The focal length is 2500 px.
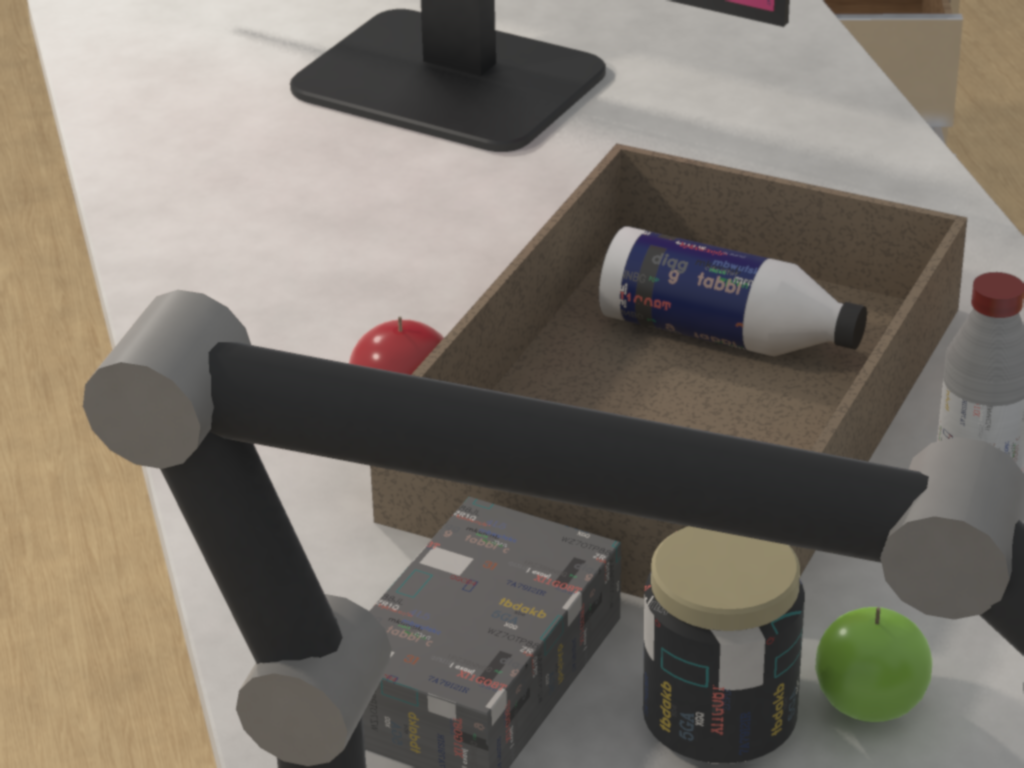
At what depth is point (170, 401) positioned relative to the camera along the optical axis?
1115mm

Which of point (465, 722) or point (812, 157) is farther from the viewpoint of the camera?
point (812, 157)

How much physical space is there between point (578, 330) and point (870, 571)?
31.4 centimetres

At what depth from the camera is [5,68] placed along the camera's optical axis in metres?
3.856

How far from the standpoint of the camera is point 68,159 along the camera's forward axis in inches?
76.62

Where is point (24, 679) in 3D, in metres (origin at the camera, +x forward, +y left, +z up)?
(2.682, 0.523, -0.317)

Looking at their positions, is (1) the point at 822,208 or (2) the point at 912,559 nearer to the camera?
(2) the point at 912,559

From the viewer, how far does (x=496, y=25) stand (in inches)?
83.46

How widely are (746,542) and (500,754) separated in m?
0.176

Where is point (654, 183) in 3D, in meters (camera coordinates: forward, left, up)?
(1.791, -0.102, 0.144)

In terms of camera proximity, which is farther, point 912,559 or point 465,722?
point 465,722

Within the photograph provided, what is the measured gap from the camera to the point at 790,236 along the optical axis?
69.44 inches

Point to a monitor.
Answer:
(467, 72)

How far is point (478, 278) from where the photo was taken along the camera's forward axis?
1.789 meters

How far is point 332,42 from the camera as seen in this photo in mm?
2099

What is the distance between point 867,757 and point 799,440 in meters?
0.294

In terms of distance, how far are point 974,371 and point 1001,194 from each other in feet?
6.815

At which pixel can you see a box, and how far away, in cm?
(488,636), 137.5 cm

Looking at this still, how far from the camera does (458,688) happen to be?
134.0cm
